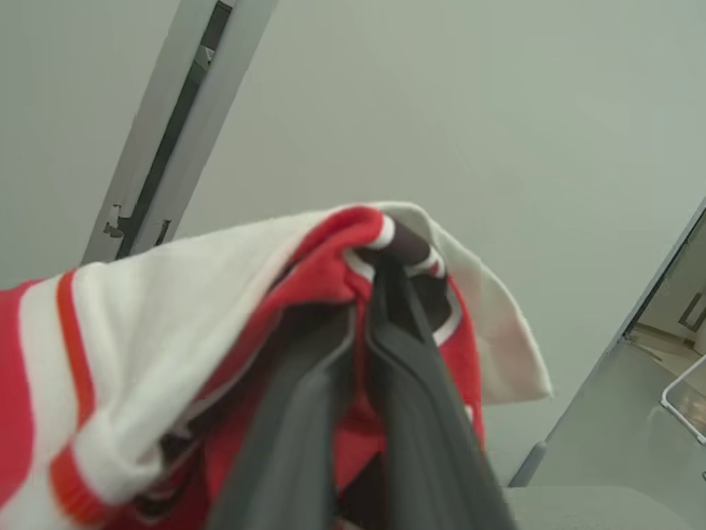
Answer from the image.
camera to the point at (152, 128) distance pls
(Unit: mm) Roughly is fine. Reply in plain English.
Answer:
545 mm from the camera.
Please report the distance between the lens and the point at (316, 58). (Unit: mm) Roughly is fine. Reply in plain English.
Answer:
It's roughly 574 mm from the lens.
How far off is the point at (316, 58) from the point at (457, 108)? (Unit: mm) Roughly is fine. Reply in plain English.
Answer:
Around 214 mm, point to point.
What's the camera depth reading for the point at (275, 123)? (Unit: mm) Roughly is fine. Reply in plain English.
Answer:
Approximately 593 mm.
